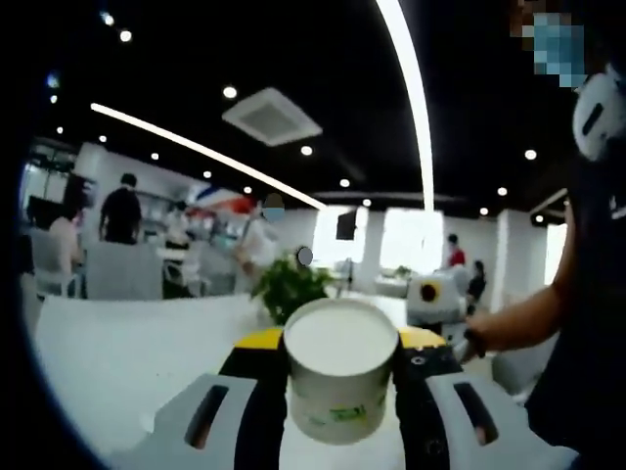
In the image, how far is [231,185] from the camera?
518.9 centimetres

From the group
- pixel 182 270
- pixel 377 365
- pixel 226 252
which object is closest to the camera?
pixel 377 365

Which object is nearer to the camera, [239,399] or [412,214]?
[239,399]

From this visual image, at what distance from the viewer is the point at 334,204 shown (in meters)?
6.213

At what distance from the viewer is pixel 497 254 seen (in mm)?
3986

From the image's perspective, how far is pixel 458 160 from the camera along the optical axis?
2.885 metres

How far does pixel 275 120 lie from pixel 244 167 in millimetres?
1966

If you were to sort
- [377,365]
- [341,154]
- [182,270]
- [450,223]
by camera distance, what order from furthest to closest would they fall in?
[450,223] → [341,154] → [182,270] → [377,365]

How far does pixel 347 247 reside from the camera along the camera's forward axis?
575.3cm

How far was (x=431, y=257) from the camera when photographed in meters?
4.812

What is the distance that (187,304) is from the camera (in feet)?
2.717

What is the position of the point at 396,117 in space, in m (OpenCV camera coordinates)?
(0.812, -1.594, 2.272)

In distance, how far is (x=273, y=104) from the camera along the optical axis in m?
1.714

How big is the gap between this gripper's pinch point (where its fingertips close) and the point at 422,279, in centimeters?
16.8

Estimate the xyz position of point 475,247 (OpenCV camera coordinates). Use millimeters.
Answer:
(3524, 159, 4323)

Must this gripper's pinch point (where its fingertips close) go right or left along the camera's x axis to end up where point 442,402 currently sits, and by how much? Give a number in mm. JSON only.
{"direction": "right", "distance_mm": 35}

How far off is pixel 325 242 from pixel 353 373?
5.985 meters

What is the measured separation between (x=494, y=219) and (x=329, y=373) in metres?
5.868

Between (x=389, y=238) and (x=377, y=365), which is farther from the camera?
(x=389, y=238)

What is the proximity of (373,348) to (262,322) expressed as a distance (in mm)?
907

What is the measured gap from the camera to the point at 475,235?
4.372m

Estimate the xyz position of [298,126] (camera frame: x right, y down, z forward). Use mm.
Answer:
(-401, -1310, 2131)

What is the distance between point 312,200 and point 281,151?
2.242 meters

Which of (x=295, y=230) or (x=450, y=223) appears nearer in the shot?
(x=450, y=223)

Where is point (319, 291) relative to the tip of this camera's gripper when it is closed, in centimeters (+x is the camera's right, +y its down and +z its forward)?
(-5.2, 14.3, 66.2)

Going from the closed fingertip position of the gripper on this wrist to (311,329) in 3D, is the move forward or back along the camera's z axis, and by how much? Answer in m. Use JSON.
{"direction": "back", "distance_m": 0.035}

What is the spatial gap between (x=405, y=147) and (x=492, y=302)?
13.045ft
